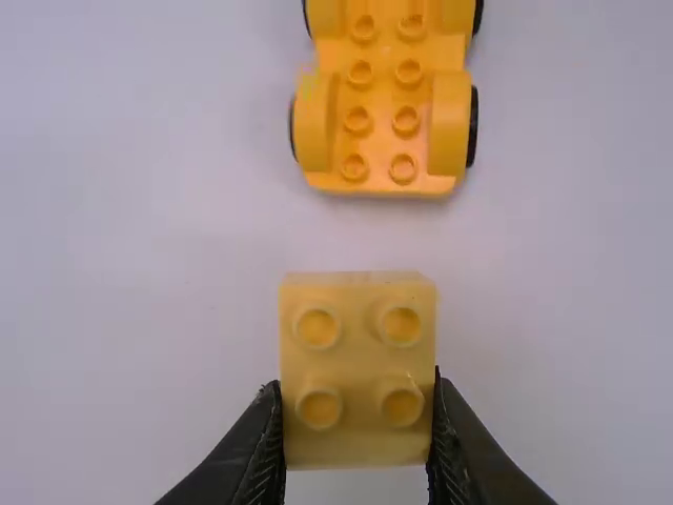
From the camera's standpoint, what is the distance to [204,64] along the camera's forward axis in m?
0.174

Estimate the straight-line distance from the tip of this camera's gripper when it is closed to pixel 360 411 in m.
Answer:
0.008

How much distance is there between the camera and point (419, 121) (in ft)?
0.430

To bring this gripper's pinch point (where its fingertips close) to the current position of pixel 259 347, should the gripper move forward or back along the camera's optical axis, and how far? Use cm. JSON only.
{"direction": "forward", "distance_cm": 6.6}

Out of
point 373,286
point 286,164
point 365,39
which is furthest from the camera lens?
point 286,164

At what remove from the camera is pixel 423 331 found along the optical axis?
84 mm

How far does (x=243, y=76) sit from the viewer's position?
170 mm

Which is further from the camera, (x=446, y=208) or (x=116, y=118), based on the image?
(x=116, y=118)

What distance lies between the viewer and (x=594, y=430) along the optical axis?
5.40 inches

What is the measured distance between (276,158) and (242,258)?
0.042 m

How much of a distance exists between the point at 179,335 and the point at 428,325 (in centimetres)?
12.0

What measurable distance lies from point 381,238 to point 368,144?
1.41 inches

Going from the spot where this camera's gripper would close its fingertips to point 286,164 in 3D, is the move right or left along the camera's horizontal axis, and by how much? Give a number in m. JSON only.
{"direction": "left", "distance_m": 0.024}

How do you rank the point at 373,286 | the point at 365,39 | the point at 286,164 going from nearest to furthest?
the point at 373,286
the point at 365,39
the point at 286,164

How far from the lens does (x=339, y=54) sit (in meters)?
0.142

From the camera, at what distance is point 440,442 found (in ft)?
0.240

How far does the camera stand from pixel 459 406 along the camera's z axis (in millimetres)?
78

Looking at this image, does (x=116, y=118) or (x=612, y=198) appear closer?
(x=612, y=198)

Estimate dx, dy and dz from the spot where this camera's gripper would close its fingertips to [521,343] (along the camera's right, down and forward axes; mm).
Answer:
(61, -4, 49)

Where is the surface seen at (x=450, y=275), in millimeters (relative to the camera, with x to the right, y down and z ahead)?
(38, 7, 149)

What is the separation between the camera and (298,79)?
0.543 feet

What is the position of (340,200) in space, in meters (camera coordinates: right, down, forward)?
(-0.002, -0.022, 0.159)

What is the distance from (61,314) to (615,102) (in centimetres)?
23.7

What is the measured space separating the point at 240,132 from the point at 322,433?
12.7 centimetres

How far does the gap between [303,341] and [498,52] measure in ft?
0.434

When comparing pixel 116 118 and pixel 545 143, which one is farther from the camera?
pixel 116 118

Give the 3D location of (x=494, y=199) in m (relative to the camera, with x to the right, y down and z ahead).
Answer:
(0.054, -0.021, 0.148)
